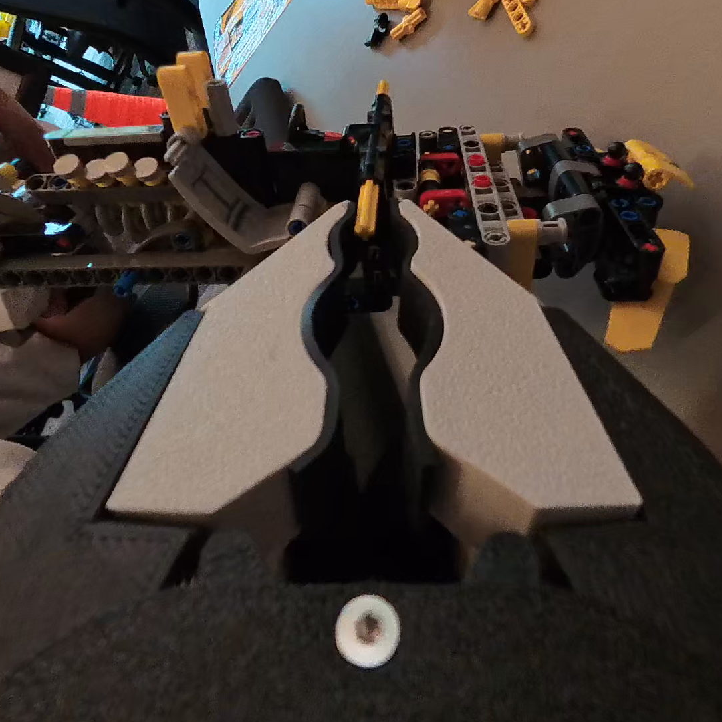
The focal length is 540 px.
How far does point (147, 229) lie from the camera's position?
0.557ft

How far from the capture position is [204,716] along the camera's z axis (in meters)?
0.051

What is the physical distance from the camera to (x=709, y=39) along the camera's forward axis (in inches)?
6.79

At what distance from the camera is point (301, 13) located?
40.4 cm

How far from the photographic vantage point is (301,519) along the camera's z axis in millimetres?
78

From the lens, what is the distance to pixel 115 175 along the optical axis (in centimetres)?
15.5

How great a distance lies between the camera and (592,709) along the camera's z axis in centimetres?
5.1

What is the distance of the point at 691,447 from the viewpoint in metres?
0.073
